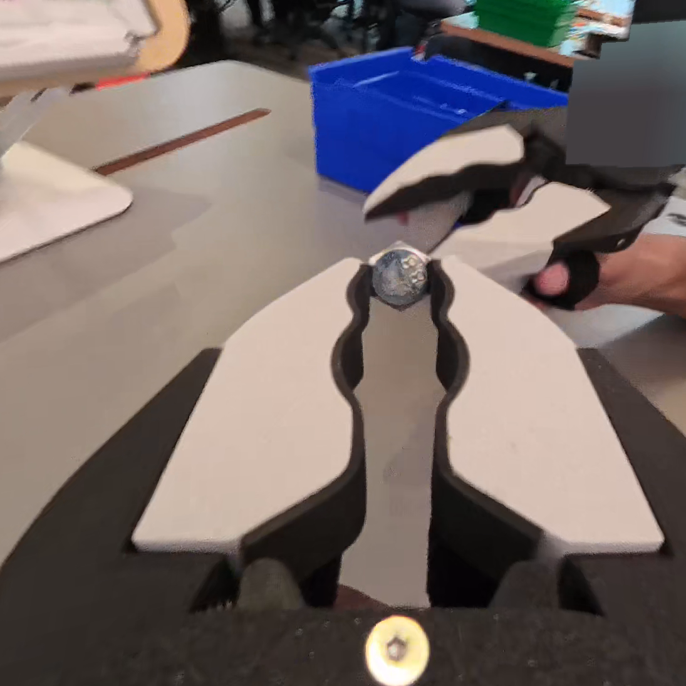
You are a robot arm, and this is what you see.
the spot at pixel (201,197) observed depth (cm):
45.3
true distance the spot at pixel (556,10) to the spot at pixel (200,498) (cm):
179.7
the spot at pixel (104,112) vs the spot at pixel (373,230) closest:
spot at pixel (373,230)
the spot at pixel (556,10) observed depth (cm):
137.9
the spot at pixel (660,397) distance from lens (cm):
32.2
